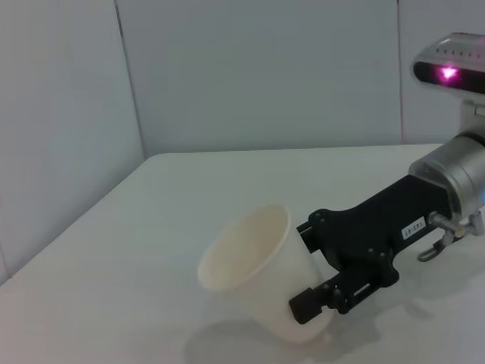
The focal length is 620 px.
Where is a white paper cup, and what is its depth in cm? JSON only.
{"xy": [257, 270], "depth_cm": 40.5}
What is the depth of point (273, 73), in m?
0.87
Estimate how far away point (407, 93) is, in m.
0.84
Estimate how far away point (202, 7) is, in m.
0.86
